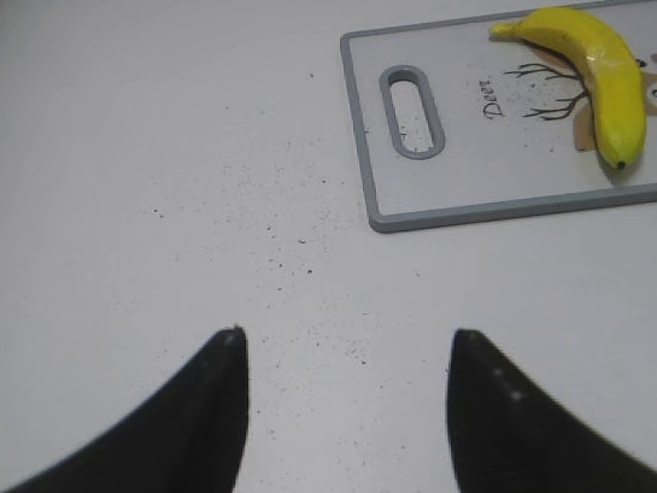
Operator: Checking: how far is the yellow banana seen at (599, 78) from the white desk seen at (130, 127)?
Robot: about 374 millimetres
Operator: Please report how much more distance separates the camera from the white desk seen at (130, 127) than from the white cutting board seen at (455, 193).
Robot: about 77 millimetres
Operator: Of the two, the spot at (169, 138) and the spot at (475, 376), which is closest to the camera?
Robot: the spot at (475, 376)
Operator: Which is nearer to the camera, would you say: the spot at (24, 53) or the yellow banana seen at (599, 78)?
Robot: the yellow banana seen at (599, 78)
Operator: Need depth of the spot at (264, 480) from the camera.
Robot: about 326 millimetres
Operator: How far away does the spot at (69, 271) sit from the point where this was shot?
Robot: about 416 millimetres
Operator: Say the depth of the spot at (151, 333).
Robot: about 383 millimetres
Operator: how far apart the spot at (264, 480) and the white cutting board seen at (455, 193)
Robot: about 224 millimetres
